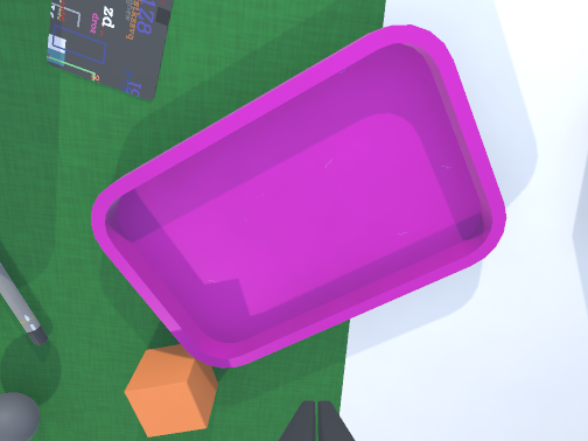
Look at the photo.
Tell which is farther away: the spot at pixel (492, 34) or the cube at (172, 391). Answer in a sentence. -> Out of the spot at pixel (492, 34) and the cube at (172, 391), the one further from the camera is the cube at (172, 391).
How far away does the ball at (4, 424) sit from the point where this was shot? Answer in a sentence. -> From the look of it, the ball at (4, 424) is 10.8 inches from the camera.
How far does the card at (112, 22) lie from the point of view of this shot? Answer in a sentence. -> The depth at the card at (112, 22) is 8.3 inches.
Let me know the depth of the spot at pixel (531, 435). Answer in a sentence. -> Along the camera's viewing axis, the spot at pixel (531, 435) is 12.2 inches out.
Give me the range from the camera to the tray at (309, 202). Answer in a sentence. -> From the look of it, the tray at (309, 202) is 9.4 inches from the camera.
Say whether the spot at pixel (407, 162) is located less than 20 inches from the camera that shot this. True or false? -> True
The spot at pixel (314, 47) and the spot at pixel (119, 403): which of them is farther from the lens? Answer in a sentence. -> Of the two, the spot at pixel (314, 47) and the spot at pixel (119, 403), the farther is the spot at pixel (119, 403).
Checking: how far is the spot at pixel (43, 257) from my camera right now? Answer in a sentence. -> The range from the camera to the spot at pixel (43, 257) is 10.3 inches.
